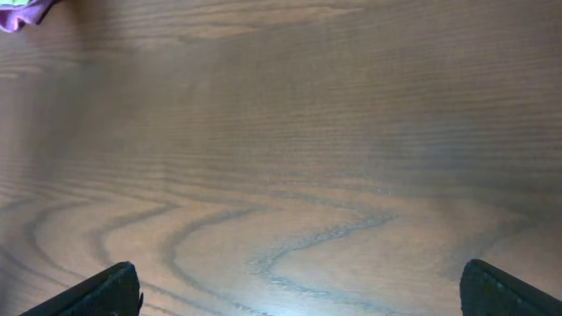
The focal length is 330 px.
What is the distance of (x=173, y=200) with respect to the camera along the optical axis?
0.314m

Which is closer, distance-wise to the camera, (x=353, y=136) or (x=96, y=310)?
(x=96, y=310)

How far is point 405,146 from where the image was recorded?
0.239m

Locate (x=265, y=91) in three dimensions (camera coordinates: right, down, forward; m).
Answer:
(-0.014, -0.061, 0.307)

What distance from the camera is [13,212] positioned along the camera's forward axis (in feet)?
1.348

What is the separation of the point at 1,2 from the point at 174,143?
0.410 meters

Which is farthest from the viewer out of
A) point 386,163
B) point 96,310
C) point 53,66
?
point 53,66

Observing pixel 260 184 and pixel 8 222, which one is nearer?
pixel 260 184

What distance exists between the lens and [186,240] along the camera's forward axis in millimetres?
295

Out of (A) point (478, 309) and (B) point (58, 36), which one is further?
(B) point (58, 36)

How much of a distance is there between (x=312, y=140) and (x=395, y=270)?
117 mm

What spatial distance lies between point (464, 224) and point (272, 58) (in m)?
0.214

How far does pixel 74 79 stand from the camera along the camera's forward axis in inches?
17.34

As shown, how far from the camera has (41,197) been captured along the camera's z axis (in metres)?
0.397

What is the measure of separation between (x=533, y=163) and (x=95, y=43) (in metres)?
0.494

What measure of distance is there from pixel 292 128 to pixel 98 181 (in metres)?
0.227

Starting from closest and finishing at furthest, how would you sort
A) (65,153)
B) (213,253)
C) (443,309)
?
(443,309), (213,253), (65,153)

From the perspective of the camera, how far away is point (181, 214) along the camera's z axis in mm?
306

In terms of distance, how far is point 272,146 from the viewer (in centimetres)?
28.7

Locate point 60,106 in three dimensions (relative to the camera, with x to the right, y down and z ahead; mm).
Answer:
(-280, -65, 434)

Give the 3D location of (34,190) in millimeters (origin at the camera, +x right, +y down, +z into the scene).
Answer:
(-295, 39, 406)

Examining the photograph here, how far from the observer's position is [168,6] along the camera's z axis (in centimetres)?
40.5

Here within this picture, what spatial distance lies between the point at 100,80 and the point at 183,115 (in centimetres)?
15.3
